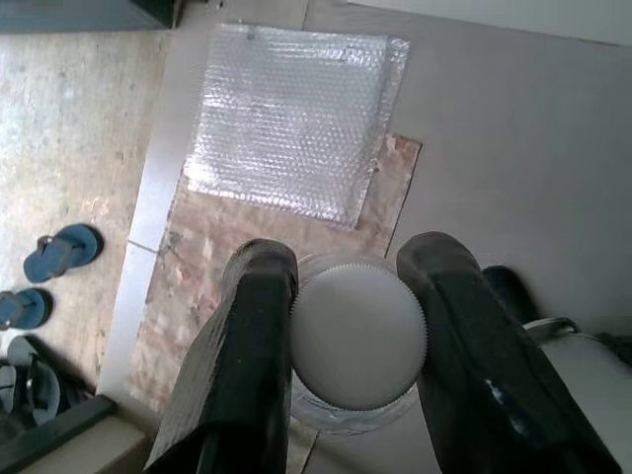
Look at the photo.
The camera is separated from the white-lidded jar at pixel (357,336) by 75 mm.
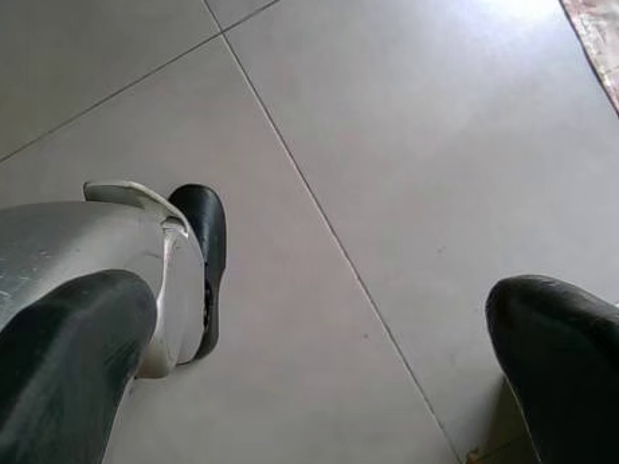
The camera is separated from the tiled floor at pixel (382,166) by 640 mm.
